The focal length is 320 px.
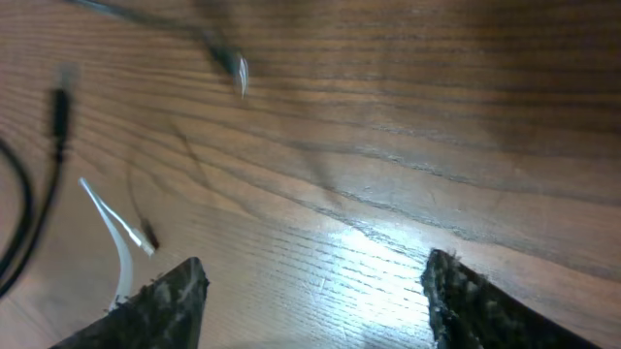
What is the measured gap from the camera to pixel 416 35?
141 millimetres

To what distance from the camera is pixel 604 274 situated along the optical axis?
0.12m

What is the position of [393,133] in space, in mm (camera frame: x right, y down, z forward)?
(42, -19, 154)

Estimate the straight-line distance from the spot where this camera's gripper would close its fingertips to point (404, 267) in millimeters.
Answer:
87

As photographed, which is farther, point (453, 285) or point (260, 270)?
point (260, 270)

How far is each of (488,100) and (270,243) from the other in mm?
146

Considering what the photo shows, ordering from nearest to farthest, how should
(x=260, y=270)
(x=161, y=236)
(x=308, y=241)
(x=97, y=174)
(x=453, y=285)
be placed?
(x=453, y=285), (x=308, y=241), (x=260, y=270), (x=161, y=236), (x=97, y=174)

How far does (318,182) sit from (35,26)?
32.2cm

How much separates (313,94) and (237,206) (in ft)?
0.31

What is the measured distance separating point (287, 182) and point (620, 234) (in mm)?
150

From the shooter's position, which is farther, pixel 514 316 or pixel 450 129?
pixel 450 129

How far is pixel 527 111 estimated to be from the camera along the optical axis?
0.415 ft

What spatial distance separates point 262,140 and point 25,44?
0.30 meters

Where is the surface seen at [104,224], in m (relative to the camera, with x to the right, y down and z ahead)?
(-0.196, 0.050, 0.302)

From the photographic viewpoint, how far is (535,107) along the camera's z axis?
12.5 cm

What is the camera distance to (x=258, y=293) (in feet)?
0.72

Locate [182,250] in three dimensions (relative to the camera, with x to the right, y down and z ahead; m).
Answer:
(-0.099, 0.062, 0.250)

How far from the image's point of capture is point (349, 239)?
0.18 m

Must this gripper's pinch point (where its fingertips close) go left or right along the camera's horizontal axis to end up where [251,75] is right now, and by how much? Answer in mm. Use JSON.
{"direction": "left", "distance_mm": 33}

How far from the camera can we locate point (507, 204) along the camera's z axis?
13.6 centimetres

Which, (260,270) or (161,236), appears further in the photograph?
(161,236)

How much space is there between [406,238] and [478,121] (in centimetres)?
6.6

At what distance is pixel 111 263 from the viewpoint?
30.9 centimetres

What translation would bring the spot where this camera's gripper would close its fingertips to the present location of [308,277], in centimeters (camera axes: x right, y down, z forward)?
(0.1, 3.0, 10.1)

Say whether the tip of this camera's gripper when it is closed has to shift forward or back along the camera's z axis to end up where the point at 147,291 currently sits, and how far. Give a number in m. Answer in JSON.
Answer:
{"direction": "back", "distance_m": 0.021}

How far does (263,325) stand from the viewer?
0.22 metres

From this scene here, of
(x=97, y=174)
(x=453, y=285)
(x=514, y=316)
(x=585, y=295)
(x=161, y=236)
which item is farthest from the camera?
(x=97, y=174)
